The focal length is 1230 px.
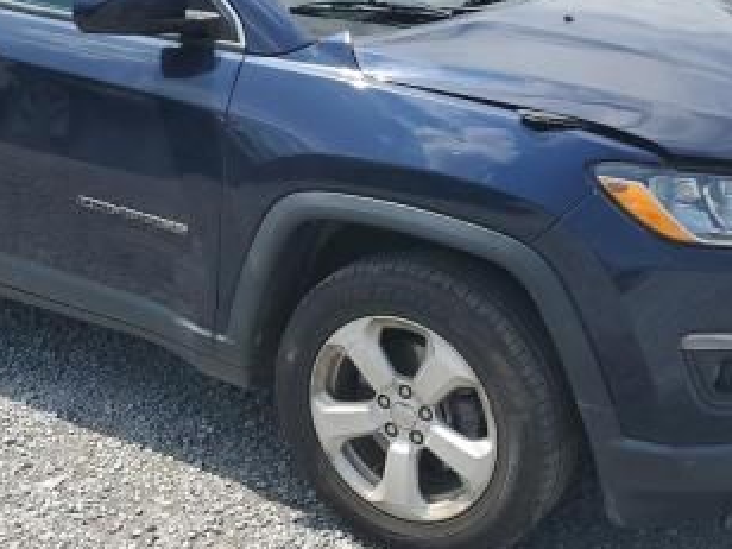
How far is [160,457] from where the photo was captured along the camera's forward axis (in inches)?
148

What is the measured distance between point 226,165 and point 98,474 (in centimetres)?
107

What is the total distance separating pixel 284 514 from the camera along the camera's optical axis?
3466 millimetres

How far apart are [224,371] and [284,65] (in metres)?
0.88

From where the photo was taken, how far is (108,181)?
3.45 meters

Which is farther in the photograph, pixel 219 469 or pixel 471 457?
pixel 219 469

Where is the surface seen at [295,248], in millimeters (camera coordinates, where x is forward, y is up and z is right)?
(3199, 69, -183)

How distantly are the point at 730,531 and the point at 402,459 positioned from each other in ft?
3.14

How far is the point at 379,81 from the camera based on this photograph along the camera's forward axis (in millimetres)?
3017

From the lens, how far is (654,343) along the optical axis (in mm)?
2782

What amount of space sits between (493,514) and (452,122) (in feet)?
3.14

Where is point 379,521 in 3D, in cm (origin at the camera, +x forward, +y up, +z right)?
(322, -64, 3)

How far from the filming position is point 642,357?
2.80 meters

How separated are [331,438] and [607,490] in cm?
72

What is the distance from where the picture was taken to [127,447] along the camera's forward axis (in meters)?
3.81

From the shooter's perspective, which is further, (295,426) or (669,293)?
(295,426)

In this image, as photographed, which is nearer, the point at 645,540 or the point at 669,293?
the point at 669,293

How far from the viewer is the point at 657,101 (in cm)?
285

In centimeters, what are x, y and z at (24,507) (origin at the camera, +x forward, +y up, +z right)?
(348, -66, -97)

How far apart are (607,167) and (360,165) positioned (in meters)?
0.60

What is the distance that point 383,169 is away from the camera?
9.69 ft
